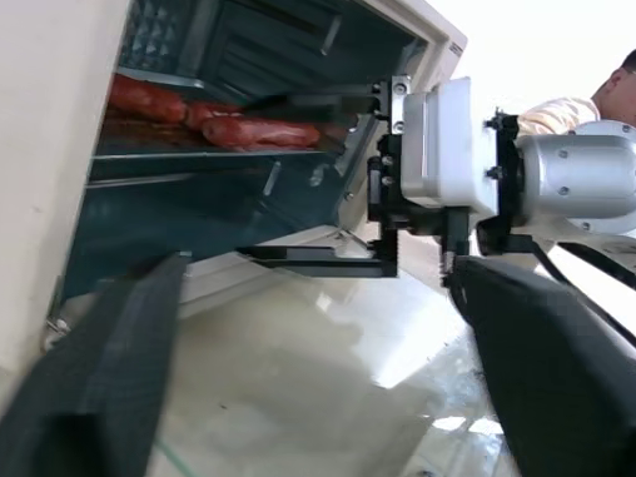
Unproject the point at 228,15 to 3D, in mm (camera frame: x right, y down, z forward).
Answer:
(-83, -206, 448)

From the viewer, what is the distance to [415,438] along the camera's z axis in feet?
0.805

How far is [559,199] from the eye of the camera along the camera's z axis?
0.251 meters

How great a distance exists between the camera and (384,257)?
10.76 inches

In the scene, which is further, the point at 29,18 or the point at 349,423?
the point at 349,423

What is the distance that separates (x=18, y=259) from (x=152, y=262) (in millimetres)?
85

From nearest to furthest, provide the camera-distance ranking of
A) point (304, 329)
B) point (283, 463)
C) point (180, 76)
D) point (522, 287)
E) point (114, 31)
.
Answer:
point (522, 287) → point (114, 31) → point (283, 463) → point (304, 329) → point (180, 76)

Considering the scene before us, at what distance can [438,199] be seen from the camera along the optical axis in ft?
0.720

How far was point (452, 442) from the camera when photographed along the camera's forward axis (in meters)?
0.250

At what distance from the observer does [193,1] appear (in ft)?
1.433

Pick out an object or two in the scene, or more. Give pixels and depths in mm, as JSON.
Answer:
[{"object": "sausage tray", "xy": [213, 148], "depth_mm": 293}]

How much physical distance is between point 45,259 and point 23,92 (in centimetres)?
5.2

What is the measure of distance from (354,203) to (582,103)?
904mm

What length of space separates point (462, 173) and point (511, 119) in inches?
2.46

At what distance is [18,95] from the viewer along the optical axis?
0.446ft

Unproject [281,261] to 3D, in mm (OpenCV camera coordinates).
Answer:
(-20, 12, 260)

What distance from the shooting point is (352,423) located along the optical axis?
0.238m

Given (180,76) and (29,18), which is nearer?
(29,18)
